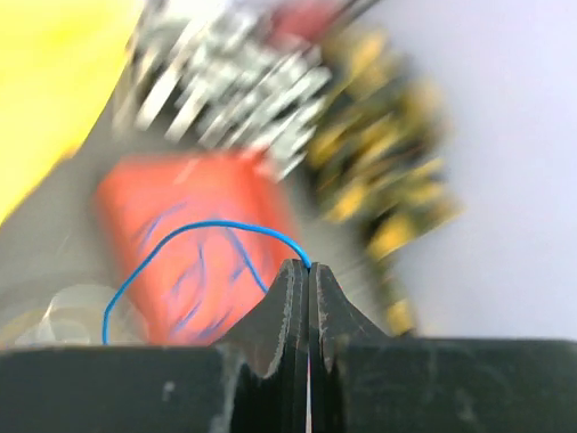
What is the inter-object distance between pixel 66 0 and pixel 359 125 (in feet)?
1.155

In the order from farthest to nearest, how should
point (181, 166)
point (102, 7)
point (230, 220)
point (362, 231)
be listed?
point (362, 231) → point (230, 220) → point (181, 166) → point (102, 7)

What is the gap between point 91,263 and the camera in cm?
43.8

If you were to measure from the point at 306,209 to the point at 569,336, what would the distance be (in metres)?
0.402

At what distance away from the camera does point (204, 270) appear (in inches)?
20.25

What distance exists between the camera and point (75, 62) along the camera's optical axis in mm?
397

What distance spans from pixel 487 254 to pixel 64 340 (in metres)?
0.541

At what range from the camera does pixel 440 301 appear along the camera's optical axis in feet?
2.295

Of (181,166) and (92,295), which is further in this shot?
(181,166)

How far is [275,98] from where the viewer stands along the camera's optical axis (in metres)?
0.539

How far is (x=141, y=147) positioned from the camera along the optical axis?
0.509 m

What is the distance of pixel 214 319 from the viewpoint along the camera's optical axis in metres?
0.505

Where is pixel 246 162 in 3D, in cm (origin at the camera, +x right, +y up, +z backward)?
(-5.0, 6.6, -55.2)

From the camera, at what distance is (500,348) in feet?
0.106

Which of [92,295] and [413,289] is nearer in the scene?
[92,295]

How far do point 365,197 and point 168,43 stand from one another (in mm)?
328

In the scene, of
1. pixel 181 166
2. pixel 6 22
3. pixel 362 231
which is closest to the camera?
pixel 6 22

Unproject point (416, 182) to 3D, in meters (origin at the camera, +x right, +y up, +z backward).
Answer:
(0.183, 0.048, -0.628)

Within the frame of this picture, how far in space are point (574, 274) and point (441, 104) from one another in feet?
0.965

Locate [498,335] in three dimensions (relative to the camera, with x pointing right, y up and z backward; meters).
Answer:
(0.313, -0.177, -0.645)

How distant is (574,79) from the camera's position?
52.3cm

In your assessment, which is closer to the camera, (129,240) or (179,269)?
(129,240)

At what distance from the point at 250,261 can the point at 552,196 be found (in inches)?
15.79
